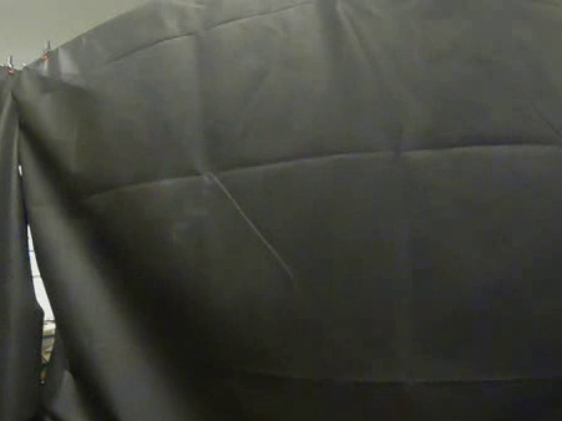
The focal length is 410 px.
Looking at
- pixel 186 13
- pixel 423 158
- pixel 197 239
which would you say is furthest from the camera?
pixel 186 13

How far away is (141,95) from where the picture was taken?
743 millimetres

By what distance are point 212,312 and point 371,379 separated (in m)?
0.284

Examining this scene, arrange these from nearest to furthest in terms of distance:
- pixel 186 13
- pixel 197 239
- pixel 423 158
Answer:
pixel 423 158 < pixel 197 239 < pixel 186 13

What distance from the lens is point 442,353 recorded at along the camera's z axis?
504mm

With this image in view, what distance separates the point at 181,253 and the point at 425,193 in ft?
1.329

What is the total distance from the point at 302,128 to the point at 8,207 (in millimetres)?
744

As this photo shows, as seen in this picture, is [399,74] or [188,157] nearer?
[399,74]

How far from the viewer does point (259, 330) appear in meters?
0.594

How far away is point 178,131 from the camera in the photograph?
0.690 metres

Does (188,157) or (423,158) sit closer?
(423,158)

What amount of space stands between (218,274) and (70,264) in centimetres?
37.4

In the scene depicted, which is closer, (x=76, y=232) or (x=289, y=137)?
(x=289, y=137)

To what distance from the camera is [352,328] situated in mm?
551

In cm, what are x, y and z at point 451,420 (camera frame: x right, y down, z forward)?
(28.3, 31.0, 48.0)

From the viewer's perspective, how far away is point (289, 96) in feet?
2.058

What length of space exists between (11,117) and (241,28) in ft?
2.387

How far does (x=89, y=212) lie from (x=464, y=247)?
0.683 metres

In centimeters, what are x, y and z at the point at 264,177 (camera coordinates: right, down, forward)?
(-2.3, -5.8, 62.2)

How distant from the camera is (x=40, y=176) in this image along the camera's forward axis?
2.748 feet

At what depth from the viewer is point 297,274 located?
1.924 feet

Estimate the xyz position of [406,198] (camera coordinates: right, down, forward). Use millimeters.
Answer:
(180, -26, 549)

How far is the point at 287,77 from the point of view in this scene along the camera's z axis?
2.081 ft
